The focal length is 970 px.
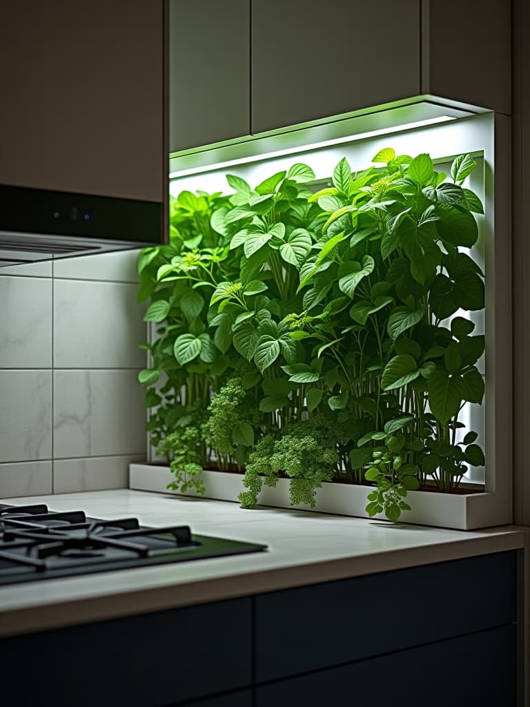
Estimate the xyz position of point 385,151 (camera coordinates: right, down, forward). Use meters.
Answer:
(0.25, -0.43, 2.05)

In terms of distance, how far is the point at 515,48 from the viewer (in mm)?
1992

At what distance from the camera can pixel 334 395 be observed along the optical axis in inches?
86.8

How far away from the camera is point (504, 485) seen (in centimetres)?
196

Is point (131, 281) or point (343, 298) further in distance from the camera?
point (131, 281)

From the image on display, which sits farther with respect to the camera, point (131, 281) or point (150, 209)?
point (131, 281)

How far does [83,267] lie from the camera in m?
2.53

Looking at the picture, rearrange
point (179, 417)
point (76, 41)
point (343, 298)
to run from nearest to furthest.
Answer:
point (76, 41) → point (343, 298) → point (179, 417)

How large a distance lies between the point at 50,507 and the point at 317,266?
82cm

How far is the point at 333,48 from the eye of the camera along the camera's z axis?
1972mm

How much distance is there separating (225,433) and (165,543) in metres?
0.63

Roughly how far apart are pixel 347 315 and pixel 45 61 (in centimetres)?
83

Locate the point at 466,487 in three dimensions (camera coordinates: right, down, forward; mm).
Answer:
(430, 284, 2074)

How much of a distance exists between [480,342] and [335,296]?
0.35 meters

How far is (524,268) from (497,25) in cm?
49

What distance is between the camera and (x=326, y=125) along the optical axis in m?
2.04

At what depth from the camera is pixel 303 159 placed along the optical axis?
233 centimetres

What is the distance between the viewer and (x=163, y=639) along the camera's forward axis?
4.67 ft

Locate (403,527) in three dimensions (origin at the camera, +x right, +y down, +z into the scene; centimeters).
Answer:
(27, 34, 193)

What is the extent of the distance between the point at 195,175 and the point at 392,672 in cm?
142

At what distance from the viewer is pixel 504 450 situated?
197 cm

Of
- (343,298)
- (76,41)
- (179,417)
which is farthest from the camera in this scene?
(179,417)

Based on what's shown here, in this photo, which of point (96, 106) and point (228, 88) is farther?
point (228, 88)
